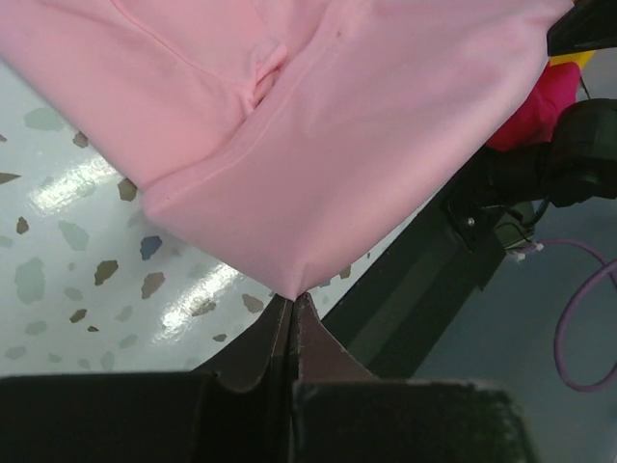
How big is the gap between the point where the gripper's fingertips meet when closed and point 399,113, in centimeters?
11.6

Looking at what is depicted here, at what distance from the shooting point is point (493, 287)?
0.441 m

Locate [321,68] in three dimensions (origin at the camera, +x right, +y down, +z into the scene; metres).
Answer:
(0.005, -0.120, 0.272)

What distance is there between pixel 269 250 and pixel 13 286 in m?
0.178

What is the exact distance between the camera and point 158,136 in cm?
25.8

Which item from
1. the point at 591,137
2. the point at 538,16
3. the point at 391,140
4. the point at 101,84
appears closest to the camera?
the point at 391,140

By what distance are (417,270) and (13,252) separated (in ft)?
1.085

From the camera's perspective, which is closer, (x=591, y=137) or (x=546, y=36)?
(x=546, y=36)

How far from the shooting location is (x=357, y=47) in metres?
0.268

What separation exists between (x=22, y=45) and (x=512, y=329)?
528 millimetres

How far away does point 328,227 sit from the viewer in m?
0.148

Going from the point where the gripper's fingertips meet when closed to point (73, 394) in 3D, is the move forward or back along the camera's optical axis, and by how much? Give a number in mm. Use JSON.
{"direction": "back", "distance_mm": 116}

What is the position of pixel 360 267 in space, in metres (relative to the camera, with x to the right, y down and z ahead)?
(0.043, 0.031, 0.354)

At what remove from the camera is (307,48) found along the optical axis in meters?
0.281

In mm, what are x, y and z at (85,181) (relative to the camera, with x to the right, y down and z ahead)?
(-151, -35, 245)

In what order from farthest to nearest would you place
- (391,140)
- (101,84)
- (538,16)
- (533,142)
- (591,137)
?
(533,142) → (591,137) → (101,84) → (538,16) → (391,140)

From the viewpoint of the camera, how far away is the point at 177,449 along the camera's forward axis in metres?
0.030

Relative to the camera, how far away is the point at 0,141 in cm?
22.4

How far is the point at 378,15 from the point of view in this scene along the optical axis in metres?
0.274

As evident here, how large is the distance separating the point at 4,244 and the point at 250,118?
17.3cm

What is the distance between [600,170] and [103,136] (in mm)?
401

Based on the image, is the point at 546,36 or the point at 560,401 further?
the point at 560,401

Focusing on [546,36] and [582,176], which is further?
[582,176]

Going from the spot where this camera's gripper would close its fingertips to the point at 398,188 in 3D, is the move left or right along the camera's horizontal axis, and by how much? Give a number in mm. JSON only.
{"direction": "right", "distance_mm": 44}

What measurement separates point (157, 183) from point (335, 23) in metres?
0.177

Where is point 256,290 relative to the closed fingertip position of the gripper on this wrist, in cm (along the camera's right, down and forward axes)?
(-3.8, 2.0, 15.2)

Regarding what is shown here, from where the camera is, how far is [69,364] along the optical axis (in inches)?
9.23
